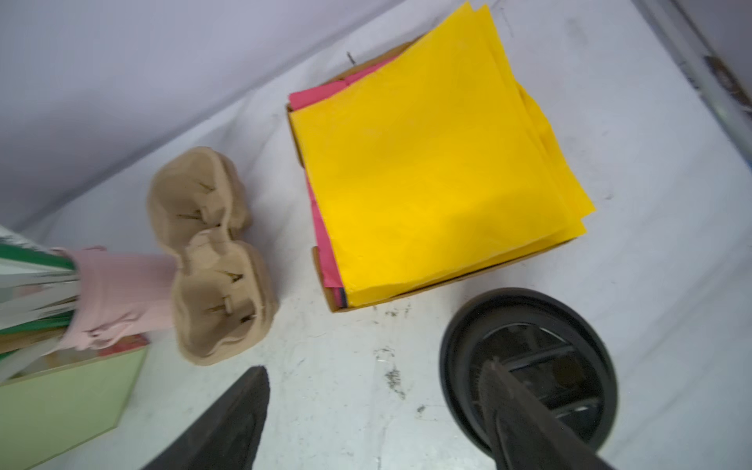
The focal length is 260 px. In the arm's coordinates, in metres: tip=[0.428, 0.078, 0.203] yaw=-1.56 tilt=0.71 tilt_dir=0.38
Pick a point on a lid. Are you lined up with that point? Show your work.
Lid: at (480, 346)
Where the gripper would land if it went straight down: (423, 314)
Offset right in the image ≈ 0.043 m
Offset up in the image ≈ 0.000 m
Image right, in the arm's axes = (cos(yaw), sin(yaw)) = (cos(-1.56), sin(-1.56)) = (0.011, -1.000)
Image up, in the arm's axes = (-sin(yaw), cos(yaw)) = (1.000, 0.011)
Move = offset right × image right + offset up × image up = 0.043 × (0.011, -1.000) + 0.000 × (1.000, 0.011) = (0.000, -0.043) m
Target = tip + move = (0.428, 0.078) + (0.000, -0.043) = (0.428, 0.035) m
Distance to move = √(0.000² + (-0.043)²) = 0.043 m
Lined up (within 0.02 m)? 0.043 ≥ 0.02, so no
